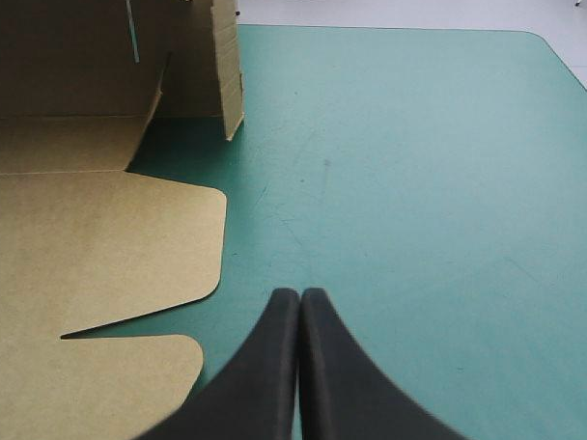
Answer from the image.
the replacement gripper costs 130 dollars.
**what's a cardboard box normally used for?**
it's normally used for storing, packing or shipping things.

**camera to point (x=205, y=418) distance pls
Tell me briefly.**
The z-distance from the camera to point (x=205, y=418) is 2.7 inches.

**Distance of the teal-green cover @ (x=419, y=180) from the lens? Tell me briefly.**
The depth of the teal-green cover @ (x=419, y=180) is 17.4 inches.

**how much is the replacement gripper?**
130 dollars

**Which is farther out, point (x=197, y=409) or point (x=129, y=284)? Answer in a sentence.**
As for point (x=197, y=409) and point (x=129, y=284), the farther away is point (x=129, y=284).

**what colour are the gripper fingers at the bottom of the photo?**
they're dark grey, almost black.

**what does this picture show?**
an open cardboard box with its flaps out sits on a green surface, with dark gripper fingers at the bottom edge.

